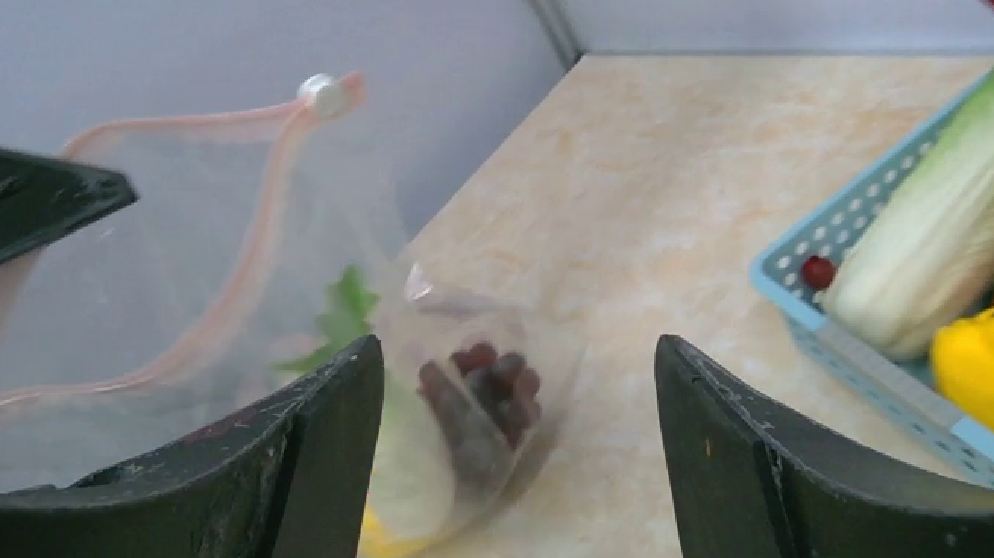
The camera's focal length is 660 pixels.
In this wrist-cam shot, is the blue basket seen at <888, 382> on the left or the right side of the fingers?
Easy: right.
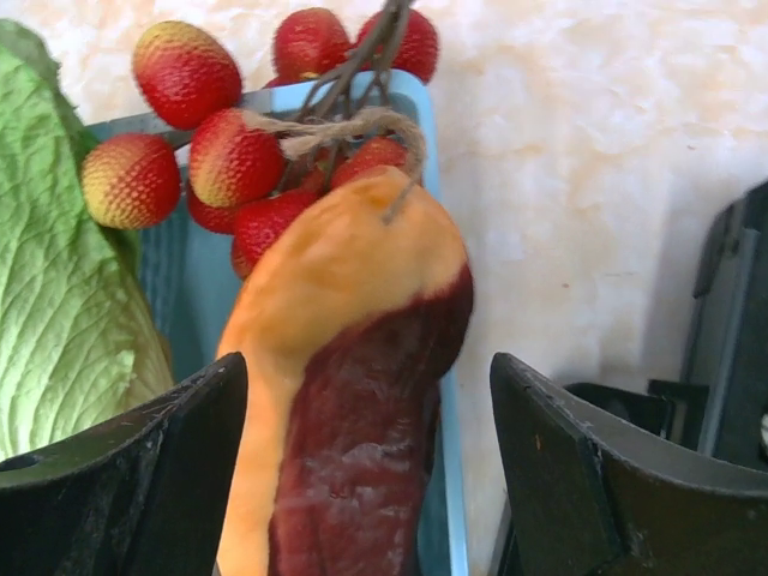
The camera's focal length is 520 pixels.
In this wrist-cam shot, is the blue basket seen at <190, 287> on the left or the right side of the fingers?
Easy: left.
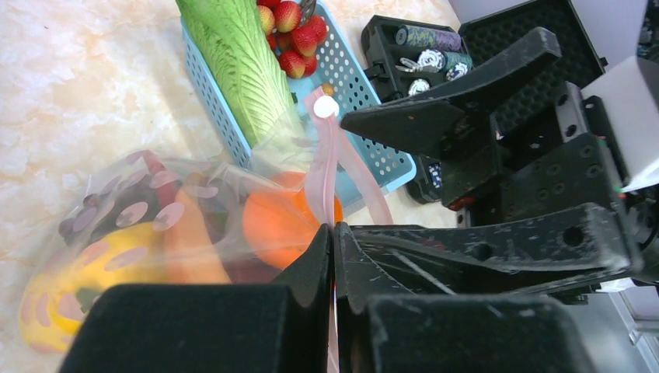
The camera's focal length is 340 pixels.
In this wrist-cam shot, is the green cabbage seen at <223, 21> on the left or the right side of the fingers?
Easy: left.
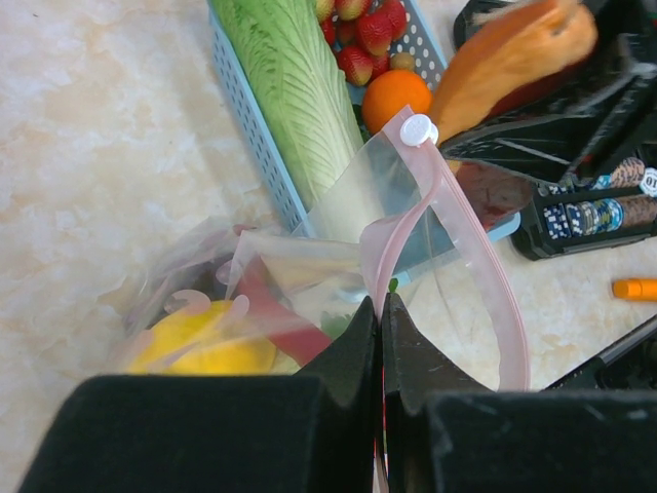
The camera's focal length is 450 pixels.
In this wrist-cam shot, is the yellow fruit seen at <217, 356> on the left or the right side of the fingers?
Easy: left.
